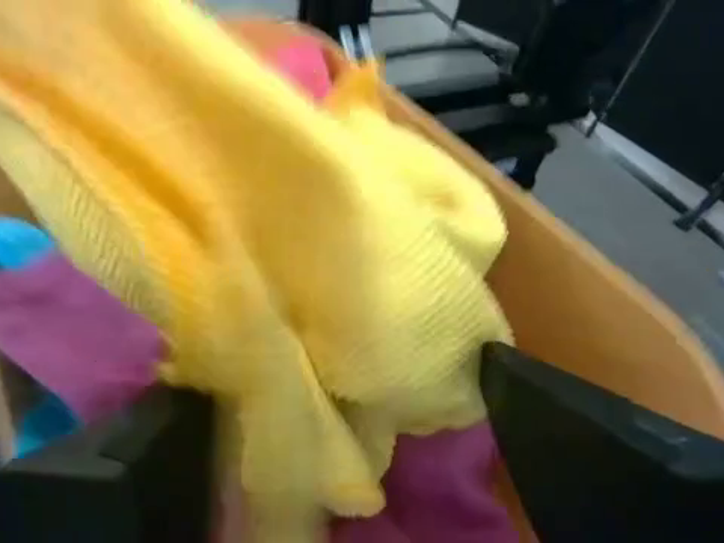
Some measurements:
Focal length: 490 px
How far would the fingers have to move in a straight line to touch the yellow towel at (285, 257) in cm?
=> 3.2
